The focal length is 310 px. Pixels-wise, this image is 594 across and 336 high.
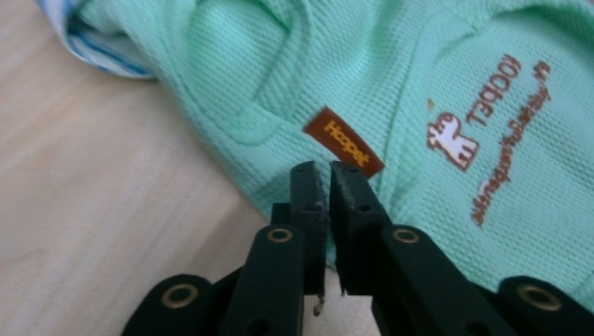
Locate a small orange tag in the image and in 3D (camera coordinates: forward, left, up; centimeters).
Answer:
[343,142], at (10.2, -1.6, 0.9)

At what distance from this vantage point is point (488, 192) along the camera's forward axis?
0.367 feet

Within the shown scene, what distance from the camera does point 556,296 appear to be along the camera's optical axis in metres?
0.054

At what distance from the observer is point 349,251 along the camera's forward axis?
0.241 ft

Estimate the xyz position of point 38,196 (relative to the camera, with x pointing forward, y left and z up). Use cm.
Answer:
(10.4, 8.9, -1.0)

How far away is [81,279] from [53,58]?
0.085 metres

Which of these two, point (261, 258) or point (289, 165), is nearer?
point (261, 258)

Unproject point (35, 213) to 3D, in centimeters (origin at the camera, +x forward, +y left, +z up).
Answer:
(10.2, 8.9, -1.5)

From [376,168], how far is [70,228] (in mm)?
105

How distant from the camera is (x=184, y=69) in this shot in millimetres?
99

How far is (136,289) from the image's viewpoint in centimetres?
10.1

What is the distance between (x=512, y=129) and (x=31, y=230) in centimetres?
18.3

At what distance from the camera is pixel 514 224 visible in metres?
0.109

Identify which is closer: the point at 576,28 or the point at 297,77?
the point at 297,77

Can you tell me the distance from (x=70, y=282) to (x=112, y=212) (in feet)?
0.082

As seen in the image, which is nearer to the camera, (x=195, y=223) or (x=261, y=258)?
(x=261, y=258)

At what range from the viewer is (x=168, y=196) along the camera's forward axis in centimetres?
11.0

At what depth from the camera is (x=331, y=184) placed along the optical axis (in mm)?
97
